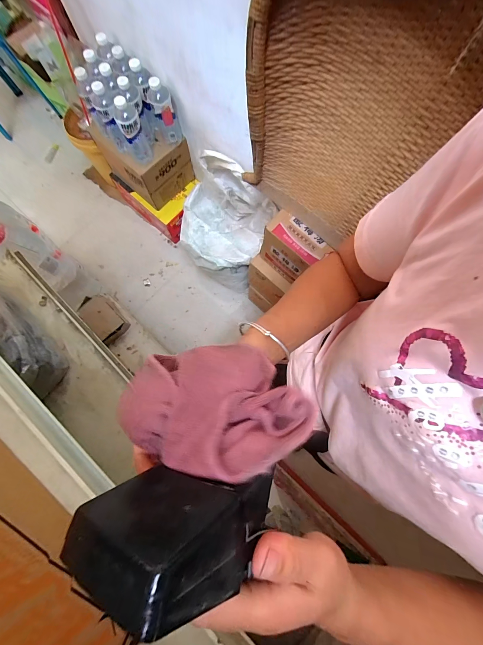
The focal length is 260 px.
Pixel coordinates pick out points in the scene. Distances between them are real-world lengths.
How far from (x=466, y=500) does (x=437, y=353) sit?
0.348ft

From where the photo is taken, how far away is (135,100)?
0.952 m

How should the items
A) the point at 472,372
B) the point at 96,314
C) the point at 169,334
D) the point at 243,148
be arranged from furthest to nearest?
the point at 169,334, the point at 96,314, the point at 243,148, the point at 472,372

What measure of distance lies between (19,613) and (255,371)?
0.283 meters

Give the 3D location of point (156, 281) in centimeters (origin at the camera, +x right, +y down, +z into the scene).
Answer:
(-49.1, -23.6, 151.1)

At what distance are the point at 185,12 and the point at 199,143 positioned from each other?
1.562ft

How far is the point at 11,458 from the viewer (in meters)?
0.335

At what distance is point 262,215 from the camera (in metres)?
1.086

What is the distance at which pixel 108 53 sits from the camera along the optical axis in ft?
3.193

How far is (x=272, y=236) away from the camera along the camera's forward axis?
0.820 metres

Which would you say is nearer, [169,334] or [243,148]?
[243,148]

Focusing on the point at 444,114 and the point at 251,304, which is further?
the point at 251,304

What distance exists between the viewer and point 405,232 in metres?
0.230

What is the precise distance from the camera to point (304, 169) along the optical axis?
2.273ft

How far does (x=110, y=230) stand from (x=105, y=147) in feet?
1.501

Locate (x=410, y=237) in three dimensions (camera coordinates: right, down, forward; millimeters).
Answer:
(145, -73, 226)

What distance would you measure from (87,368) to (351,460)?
0.691 m

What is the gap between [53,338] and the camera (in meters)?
0.745

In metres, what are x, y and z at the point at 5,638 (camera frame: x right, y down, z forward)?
(-0.182, 0.244, 0.203)

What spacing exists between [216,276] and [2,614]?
122.7cm

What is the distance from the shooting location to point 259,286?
1.136 metres

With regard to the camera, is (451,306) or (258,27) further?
(258,27)

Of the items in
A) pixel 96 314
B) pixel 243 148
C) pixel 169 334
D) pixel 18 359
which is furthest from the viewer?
pixel 169 334
